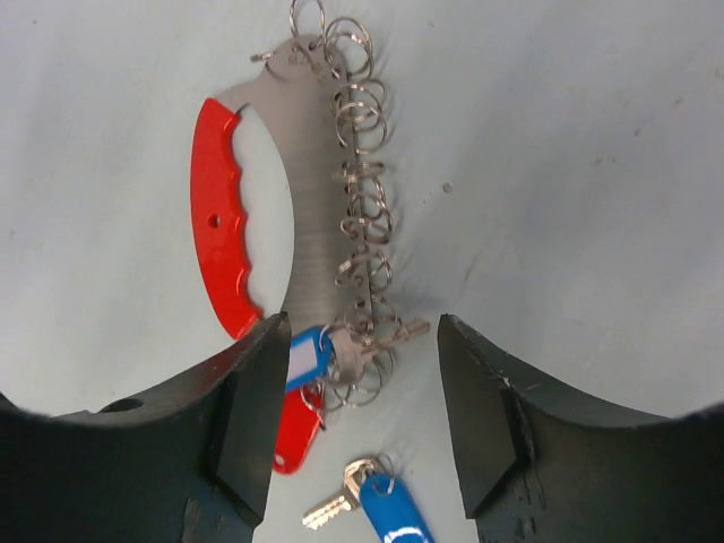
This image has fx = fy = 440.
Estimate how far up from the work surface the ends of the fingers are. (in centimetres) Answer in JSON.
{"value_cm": 4.6}
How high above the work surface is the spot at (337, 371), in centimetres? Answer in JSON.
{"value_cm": 0.0}
